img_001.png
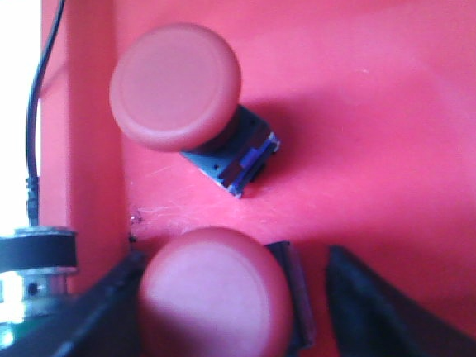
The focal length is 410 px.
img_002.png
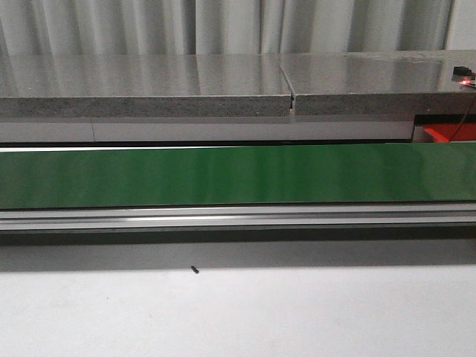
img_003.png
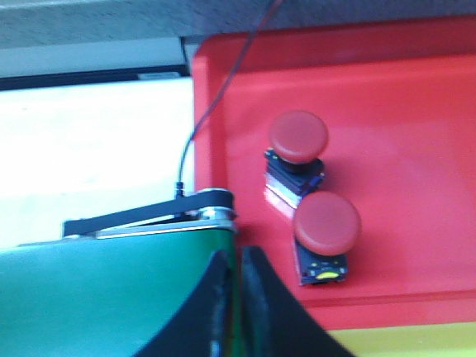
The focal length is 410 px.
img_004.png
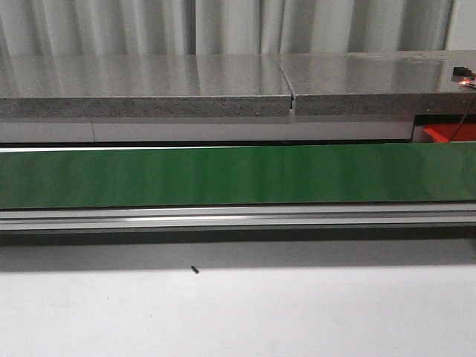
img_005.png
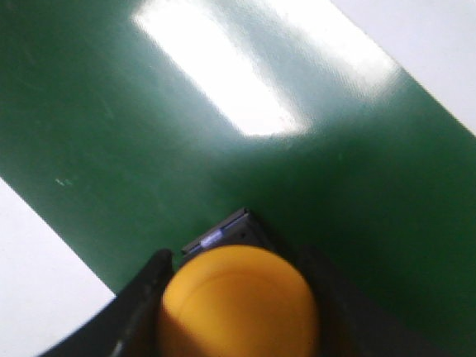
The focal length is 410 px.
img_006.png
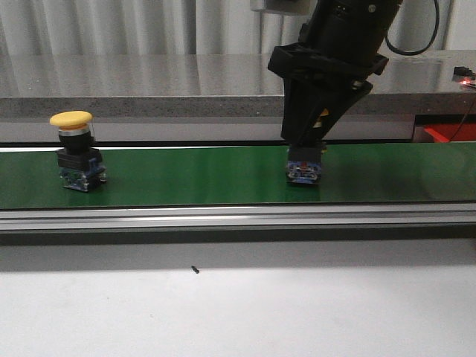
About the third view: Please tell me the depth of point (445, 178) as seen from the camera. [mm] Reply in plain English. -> About 323 millimetres.
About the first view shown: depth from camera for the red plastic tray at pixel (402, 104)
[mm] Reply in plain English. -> Approximately 178 millimetres.
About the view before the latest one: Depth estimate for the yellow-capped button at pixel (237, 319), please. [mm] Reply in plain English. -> Around 86 millimetres.
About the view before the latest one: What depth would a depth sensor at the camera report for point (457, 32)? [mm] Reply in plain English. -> 223 millimetres.
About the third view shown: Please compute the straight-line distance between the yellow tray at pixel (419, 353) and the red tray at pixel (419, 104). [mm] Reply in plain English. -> About 203 millimetres, straight-line.
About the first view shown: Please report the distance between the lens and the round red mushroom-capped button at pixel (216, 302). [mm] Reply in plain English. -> Depth: 88 millimetres.
